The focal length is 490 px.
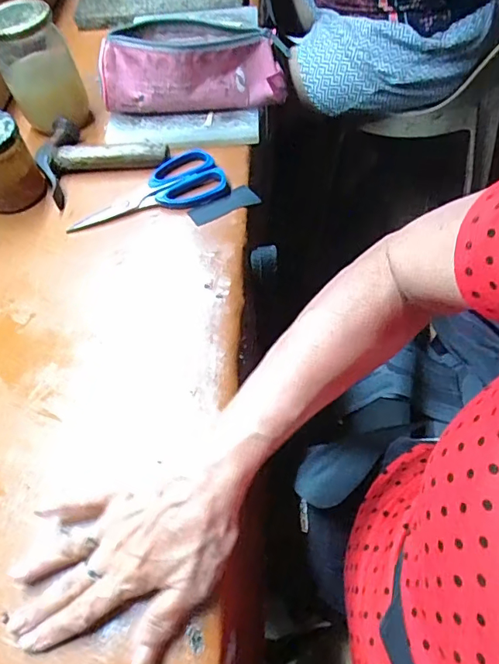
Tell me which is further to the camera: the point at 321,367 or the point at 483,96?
the point at 483,96

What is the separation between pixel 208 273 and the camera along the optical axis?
464 millimetres

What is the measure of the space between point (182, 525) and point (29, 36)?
1.701 ft

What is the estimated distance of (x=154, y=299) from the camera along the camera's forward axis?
1.501 feet

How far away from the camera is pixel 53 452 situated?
15.11 inches

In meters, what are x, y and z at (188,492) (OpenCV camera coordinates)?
(-0.039, 0.103, 0.313)

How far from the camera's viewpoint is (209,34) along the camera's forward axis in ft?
1.80

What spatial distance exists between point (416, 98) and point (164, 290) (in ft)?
2.05

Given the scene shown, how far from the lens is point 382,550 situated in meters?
0.36

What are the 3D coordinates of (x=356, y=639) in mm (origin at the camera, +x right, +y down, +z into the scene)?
(75, 215, 340)

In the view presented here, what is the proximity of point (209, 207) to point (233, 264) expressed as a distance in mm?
86

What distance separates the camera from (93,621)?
305mm

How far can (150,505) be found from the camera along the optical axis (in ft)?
1.05

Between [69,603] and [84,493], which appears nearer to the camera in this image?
[69,603]

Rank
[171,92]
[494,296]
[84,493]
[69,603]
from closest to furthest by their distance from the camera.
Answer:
[494,296], [69,603], [84,493], [171,92]

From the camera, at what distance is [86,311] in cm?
45.8

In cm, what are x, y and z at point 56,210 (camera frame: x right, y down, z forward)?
(-21.0, -13.2, 52.9)

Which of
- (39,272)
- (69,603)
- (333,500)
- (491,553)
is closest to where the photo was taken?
(491,553)

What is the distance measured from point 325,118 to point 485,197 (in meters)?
0.67

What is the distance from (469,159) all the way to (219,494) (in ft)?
3.16

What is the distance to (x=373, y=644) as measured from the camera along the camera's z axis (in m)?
0.32

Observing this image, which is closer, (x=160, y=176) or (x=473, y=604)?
(x=473, y=604)

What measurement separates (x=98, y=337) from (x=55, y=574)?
0.20 metres
